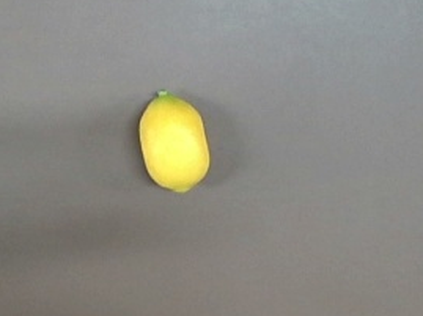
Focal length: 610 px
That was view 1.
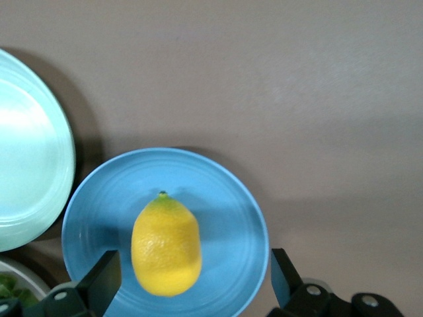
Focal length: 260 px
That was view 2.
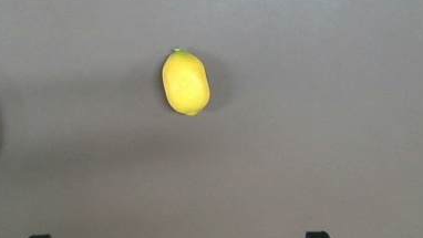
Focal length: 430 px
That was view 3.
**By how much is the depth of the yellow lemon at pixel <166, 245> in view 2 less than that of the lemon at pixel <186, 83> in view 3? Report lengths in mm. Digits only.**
347

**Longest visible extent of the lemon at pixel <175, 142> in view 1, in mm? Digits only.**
92

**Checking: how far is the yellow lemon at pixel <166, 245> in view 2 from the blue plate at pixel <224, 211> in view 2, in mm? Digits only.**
68

